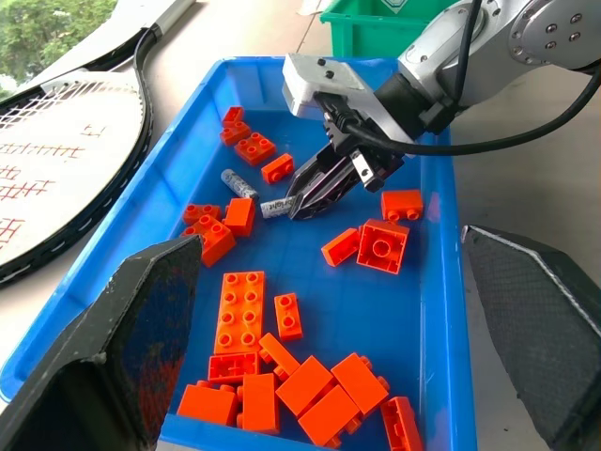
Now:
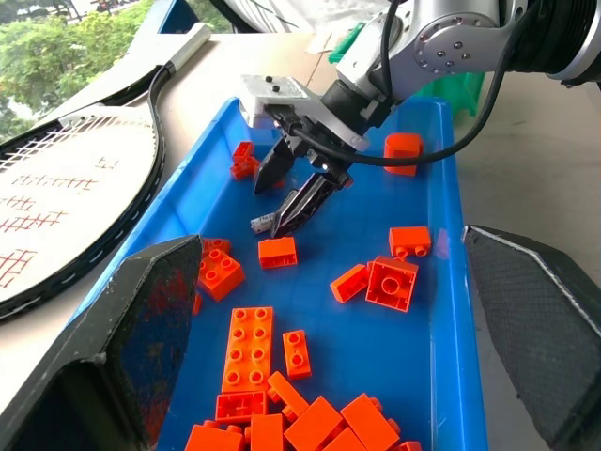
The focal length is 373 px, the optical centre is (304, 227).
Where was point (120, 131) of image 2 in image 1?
[106, 97]
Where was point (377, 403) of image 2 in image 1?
[368, 362]
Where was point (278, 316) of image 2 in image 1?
[269, 279]
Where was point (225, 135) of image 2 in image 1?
[214, 100]
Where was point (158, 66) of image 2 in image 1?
[143, 28]
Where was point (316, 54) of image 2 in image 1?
[309, 16]
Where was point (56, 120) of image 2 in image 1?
[38, 86]
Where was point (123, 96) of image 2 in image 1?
[107, 60]
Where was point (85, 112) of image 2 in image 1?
[69, 77]
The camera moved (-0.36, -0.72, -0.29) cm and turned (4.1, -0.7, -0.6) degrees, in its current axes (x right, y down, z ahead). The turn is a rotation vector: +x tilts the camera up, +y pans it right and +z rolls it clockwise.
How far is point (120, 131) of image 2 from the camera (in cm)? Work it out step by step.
In image 1: (106, 97)
Lens distortion: small
Corrected for the turn = (106, 97) rotated by (-4.1, 0.7, 0.6) degrees = (117, 125)
Disparity in y = 125 - 131 = -6 px, too small to triangulate
Depth: about 49.1 cm
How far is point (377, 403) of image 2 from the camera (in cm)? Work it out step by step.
In image 1: (368, 362)
Lens distortion: small
Corrected for the turn = (368, 362) rotated by (-4.1, 0.7, 0.6) degrees = (373, 394)
Disparity in y = 394 - 403 = -9 px, too small to triangulate
Depth: about 21.4 cm
